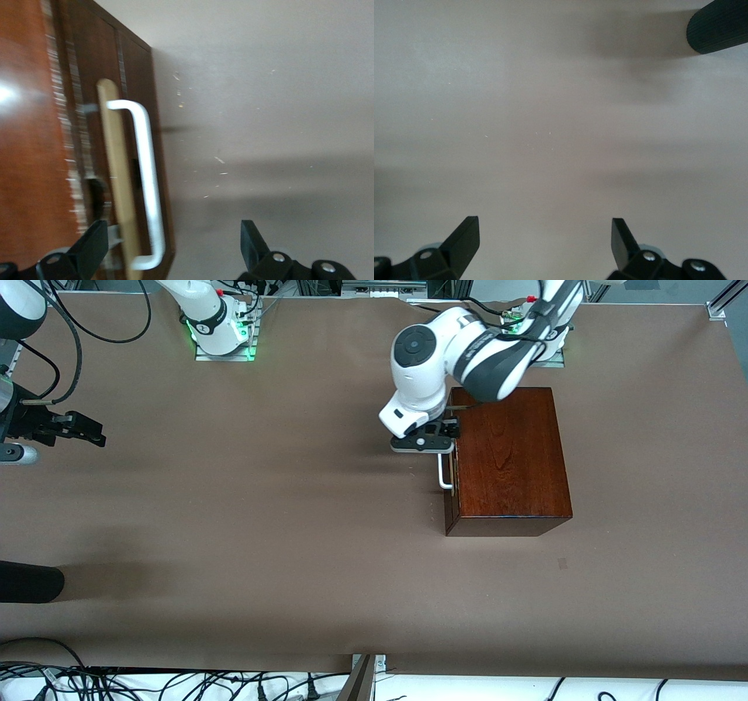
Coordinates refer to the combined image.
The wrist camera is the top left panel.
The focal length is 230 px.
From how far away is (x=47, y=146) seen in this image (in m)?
0.160

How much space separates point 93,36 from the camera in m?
0.188

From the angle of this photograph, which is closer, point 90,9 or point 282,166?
point 90,9

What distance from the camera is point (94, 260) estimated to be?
0.428 ft

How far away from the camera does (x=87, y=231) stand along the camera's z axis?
0.439 ft

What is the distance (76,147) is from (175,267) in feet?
1.036

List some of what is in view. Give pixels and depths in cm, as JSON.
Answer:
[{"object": "white bar handle", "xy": [149, 175], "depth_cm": 20.4}]

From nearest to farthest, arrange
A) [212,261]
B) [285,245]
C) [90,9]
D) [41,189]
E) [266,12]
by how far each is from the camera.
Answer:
[41,189] < [90,9] < [266,12] < [285,245] < [212,261]

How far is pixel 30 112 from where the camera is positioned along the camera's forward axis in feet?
0.520

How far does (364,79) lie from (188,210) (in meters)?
0.317

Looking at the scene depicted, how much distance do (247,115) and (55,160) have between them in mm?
259

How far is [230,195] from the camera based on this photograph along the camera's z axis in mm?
357

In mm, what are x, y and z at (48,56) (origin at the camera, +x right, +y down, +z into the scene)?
(-94, -58, 150)

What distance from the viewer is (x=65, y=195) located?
6.40 inches

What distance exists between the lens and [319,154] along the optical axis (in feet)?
1.071

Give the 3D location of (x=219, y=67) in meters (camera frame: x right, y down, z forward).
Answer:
(0.046, -0.111, 0.334)

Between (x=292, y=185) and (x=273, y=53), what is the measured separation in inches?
7.74

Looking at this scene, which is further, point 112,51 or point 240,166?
point 240,166
